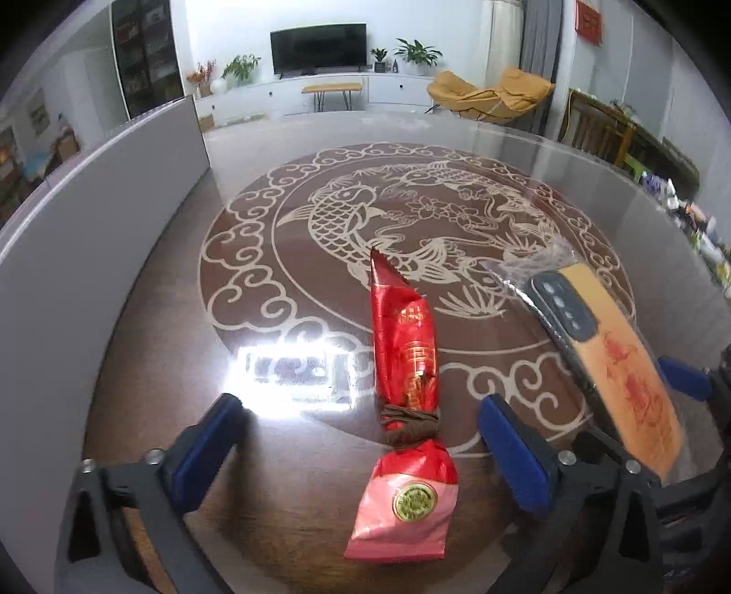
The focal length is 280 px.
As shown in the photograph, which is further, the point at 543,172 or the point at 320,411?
the point at 543,172

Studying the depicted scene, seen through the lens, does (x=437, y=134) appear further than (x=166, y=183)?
Yes

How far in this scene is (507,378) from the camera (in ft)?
0.452

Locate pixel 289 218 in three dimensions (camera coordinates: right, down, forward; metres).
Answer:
(-0.057, -0.081, 0.223)

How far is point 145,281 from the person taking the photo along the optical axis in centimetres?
18.7

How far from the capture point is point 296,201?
0.240 meters

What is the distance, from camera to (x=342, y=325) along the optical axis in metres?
0.160

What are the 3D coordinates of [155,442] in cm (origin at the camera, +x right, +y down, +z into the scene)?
(-11.2, 7.1, 11.4)

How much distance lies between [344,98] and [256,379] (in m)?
3.045

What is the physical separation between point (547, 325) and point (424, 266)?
0.094 m

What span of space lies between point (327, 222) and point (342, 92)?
290.9 cm

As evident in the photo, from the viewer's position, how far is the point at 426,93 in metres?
2.267

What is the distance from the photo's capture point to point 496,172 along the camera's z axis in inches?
11.39

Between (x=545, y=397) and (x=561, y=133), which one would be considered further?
(x=561, y=133)

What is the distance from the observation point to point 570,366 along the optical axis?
0.139 meters

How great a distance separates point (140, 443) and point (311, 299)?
0.140 m

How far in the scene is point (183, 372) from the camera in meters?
0.141

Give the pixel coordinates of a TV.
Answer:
(319,47)
